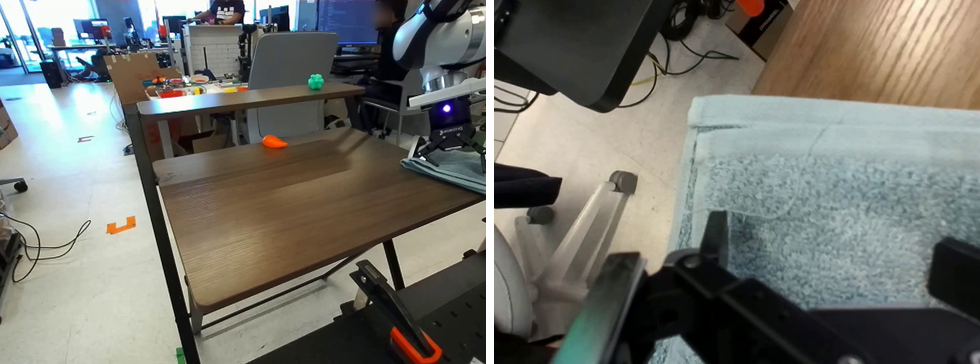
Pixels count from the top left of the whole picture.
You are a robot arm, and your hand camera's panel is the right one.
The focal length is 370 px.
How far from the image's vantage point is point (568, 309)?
1.055 meters

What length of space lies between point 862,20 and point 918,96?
0.047 metres

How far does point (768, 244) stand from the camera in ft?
0.511

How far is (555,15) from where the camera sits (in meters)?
0.278

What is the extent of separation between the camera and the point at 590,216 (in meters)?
1.068

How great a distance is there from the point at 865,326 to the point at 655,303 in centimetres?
5.5

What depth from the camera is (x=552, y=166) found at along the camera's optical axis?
1295 millimetres

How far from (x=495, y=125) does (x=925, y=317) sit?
1707 millimetres

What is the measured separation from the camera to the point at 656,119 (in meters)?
1.100

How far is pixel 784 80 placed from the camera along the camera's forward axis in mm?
185

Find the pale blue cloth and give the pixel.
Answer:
(869, 202)

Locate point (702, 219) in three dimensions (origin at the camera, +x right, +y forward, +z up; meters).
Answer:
(-0.015, 0.160, -0.016)

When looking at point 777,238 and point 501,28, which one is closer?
point 777,238

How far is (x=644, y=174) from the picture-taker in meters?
1.094

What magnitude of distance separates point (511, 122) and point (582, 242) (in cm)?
73.5

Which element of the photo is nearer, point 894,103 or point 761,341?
point 761,341

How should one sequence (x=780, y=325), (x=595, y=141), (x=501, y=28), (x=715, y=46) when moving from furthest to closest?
(x=595, y=141)
(x=715, y=46)
(x=501, y=28)
(x=780, y=325)

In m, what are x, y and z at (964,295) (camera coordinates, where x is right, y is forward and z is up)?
(0.078, 0.122, -0.039)
